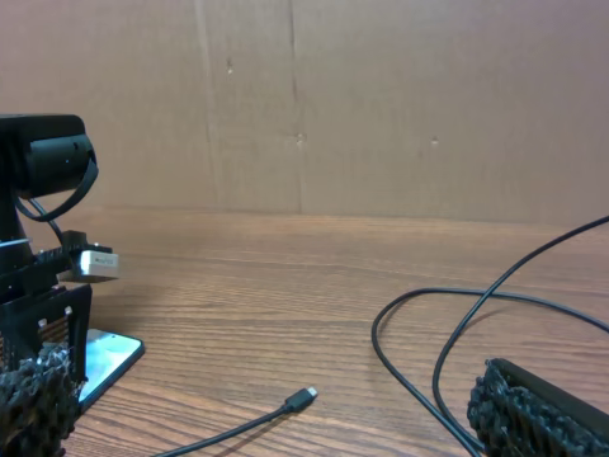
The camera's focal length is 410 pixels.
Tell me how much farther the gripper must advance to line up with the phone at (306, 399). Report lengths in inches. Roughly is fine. Estimated 6 inches.
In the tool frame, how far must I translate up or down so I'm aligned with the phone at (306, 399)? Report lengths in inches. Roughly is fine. You'd move 7 inches down.
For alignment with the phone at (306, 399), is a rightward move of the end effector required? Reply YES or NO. YES.
